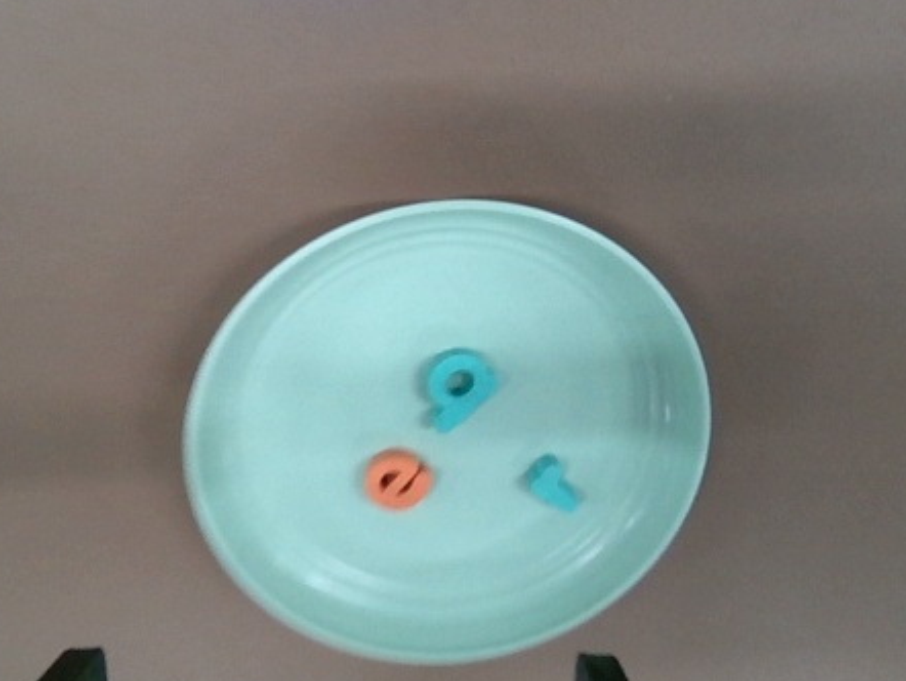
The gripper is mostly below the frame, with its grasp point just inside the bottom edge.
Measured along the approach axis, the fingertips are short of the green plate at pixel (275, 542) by 16.2 centimeters.
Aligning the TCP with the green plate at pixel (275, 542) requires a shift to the left.
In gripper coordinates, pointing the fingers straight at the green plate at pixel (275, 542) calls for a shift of 3.9 centimeters left and 2.5 centimeters down.
